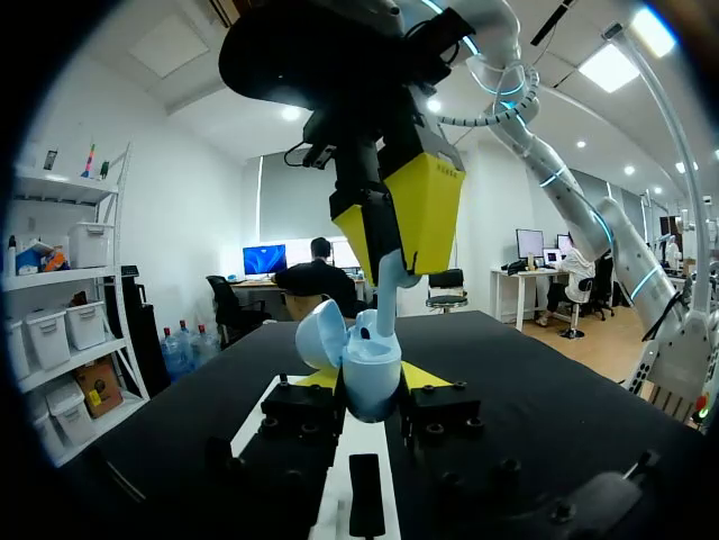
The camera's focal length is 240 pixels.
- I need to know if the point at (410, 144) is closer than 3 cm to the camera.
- no
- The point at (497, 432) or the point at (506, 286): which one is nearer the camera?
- the point at (497, 432)
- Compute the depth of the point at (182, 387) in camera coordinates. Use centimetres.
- 25.8 cm
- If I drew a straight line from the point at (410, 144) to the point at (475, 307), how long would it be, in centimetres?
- 304.3 cm
